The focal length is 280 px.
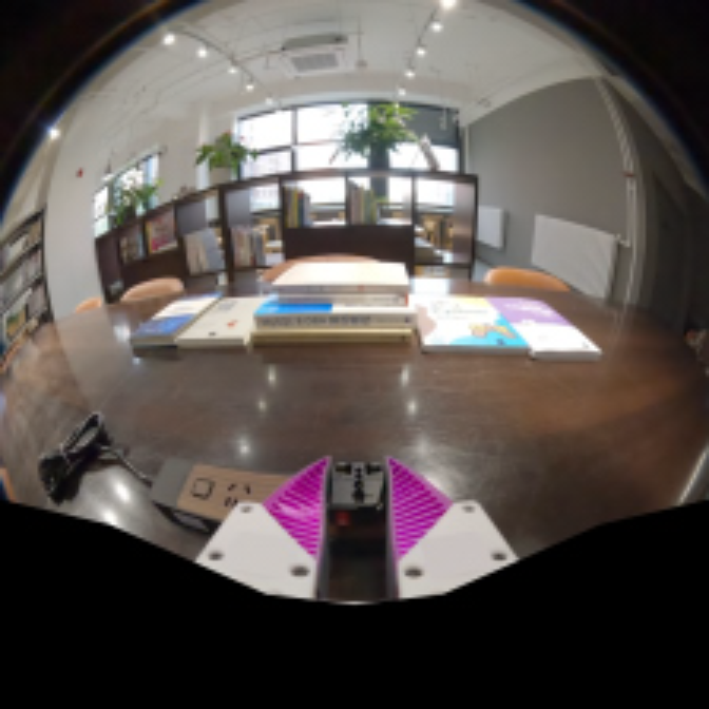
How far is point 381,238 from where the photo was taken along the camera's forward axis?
4.817 ft

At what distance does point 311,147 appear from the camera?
4.611 m

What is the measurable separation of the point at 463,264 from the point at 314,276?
1359 mm

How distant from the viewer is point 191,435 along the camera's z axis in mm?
276

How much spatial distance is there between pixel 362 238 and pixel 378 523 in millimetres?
1520

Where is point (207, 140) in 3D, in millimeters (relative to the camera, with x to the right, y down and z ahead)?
(-3304, -4759, 4016)

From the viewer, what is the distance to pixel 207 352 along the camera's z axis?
1.448 ft

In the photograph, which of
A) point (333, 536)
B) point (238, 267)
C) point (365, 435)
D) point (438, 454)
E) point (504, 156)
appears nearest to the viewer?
point (333, 536)

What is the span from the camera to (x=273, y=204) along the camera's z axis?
4.816 meters

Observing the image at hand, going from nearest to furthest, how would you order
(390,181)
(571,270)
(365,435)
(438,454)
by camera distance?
(438,454) < (365,435) < (571,270) < (390,181)

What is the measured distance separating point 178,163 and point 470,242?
21.267 ft

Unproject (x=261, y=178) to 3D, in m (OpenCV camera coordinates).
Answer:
(-0.570, -1.061, 1.364)

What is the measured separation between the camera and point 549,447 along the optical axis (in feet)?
0.793

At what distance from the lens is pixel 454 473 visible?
235 millimetres

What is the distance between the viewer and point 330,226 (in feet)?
4.778

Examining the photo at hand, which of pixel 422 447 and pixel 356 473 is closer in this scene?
pixel 356 473

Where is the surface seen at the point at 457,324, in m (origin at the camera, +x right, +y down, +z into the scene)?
(0.188, -0.054, 0.484)

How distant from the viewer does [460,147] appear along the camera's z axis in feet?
14.174

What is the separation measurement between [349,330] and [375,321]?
0.044 metres

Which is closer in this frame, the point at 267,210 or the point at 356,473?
the point at 356,473

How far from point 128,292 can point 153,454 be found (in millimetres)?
1096

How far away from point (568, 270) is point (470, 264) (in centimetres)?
184.4

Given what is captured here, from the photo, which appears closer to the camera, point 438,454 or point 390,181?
point 438,454
